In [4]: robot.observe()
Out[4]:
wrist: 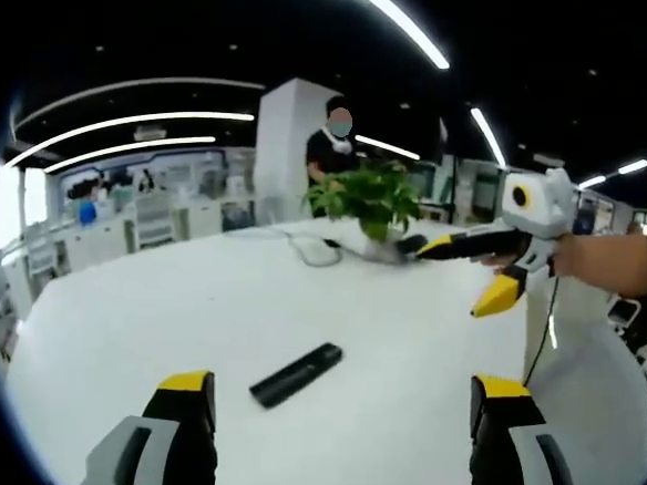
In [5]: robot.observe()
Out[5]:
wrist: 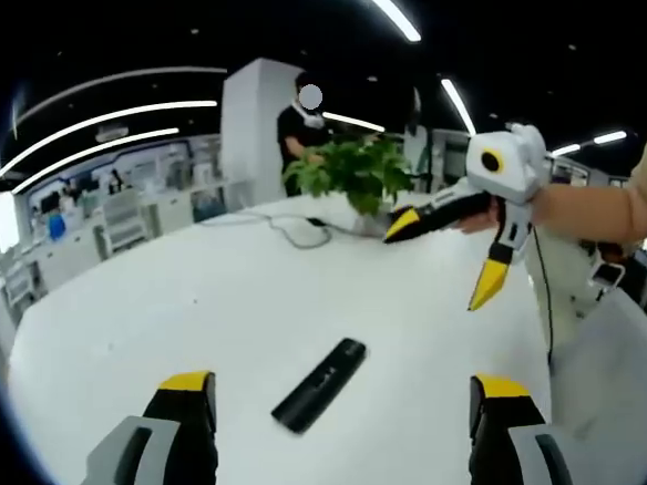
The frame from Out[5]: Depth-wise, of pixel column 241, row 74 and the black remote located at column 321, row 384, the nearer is the black remote located at column 321, row 384.
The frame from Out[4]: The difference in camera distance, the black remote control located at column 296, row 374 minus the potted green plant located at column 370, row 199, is -0.410 m.
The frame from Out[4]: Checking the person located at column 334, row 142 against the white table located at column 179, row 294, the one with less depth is the white table.
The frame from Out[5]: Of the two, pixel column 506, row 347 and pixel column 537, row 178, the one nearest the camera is pixel column 537, row 178.
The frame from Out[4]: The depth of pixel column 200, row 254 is 0.781 m.
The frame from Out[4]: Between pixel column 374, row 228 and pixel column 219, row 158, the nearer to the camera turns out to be pixel column 374, row 228.
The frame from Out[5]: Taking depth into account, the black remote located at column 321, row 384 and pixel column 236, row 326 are 0.179 m apart.
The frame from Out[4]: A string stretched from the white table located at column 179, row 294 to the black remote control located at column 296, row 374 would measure 0.391 m.
